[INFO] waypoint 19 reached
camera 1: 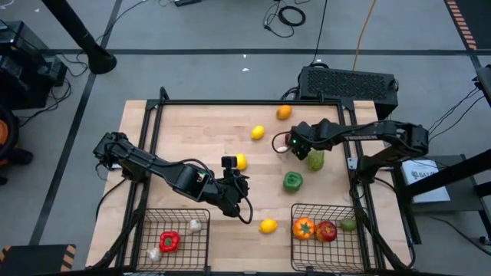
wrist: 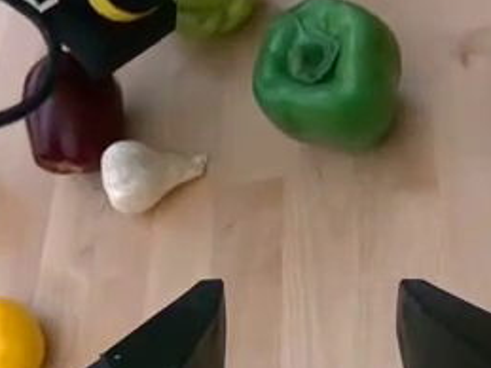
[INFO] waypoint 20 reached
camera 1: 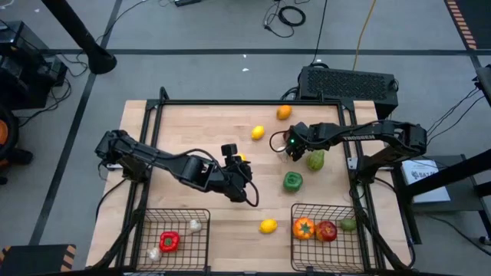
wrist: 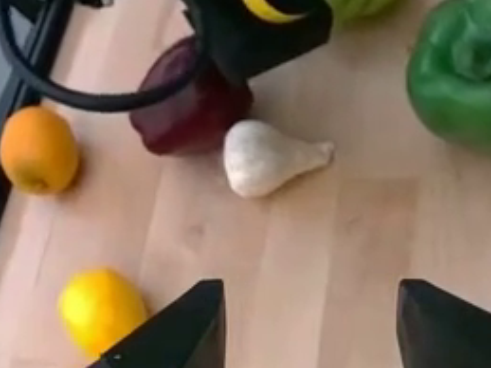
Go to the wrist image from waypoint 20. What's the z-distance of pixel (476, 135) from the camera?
30.3 cm
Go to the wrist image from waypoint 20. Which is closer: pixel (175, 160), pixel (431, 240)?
pixel (431, 240)
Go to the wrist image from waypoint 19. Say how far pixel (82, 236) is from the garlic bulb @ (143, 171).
8.4 cm
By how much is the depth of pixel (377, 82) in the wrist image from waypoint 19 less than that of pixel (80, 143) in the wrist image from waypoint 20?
19.9 cm
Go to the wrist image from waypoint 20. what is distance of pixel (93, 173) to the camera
49.5 cm
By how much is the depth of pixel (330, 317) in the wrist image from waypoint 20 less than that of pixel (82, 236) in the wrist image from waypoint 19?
9.3 cm
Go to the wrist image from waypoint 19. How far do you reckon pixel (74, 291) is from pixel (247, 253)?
13.1 cm
